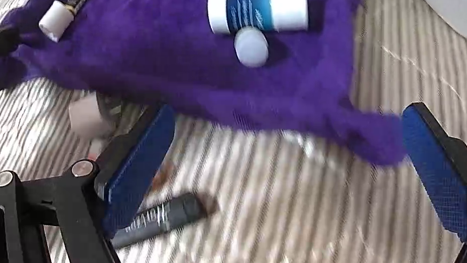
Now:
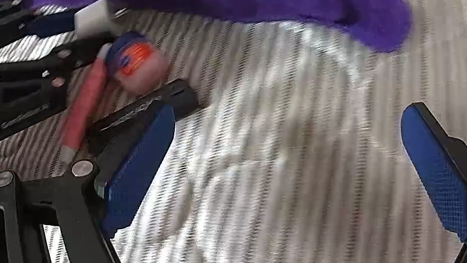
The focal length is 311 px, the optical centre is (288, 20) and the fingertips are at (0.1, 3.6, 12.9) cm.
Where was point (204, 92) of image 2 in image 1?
[211, 201]
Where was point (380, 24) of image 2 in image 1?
[381, 150]
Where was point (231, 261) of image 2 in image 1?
out of view
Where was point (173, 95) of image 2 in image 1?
[180, 206]
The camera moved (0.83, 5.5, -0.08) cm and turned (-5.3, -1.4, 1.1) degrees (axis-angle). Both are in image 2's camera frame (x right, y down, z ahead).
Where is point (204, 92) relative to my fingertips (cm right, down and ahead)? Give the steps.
Match in image 1: (211, 201)
Lens distortion: too large to triangulate
Estimated depth ≈ 17.8 cm
Right of the camera ≈ -5.0 cm
Down from the camera ≈ 4.3 cm
From the fingertips = (right, down, depth) - fingertips = (-5.0, 4.3, 17.8) - (0.1, 3.6, 12.9) = (-5.1, 0.7, 4.9) cm
Between the fingers? no
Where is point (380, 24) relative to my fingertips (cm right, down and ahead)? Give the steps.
Match in image 1: (381, 150)
Lens distortion: too large to triangulate
Estimated depth ≈ 17.1 cm
Right of the camera = (x - centre x) × depth / focal length = (380 - 288) × 17.1 / 311 = 5.1 cm
Down from the camera = (y - centre y) × depth / focal length = (24 - 20) × 17.1 / 311 = 0.2 cm
From the fingertips = (right, down, depth) - fingertips = (5.1, 0.2, 17.1) - (0.1, 3.6, 12.9) = (5.0, -3.4, 4.2) cm
Between the fingers? no
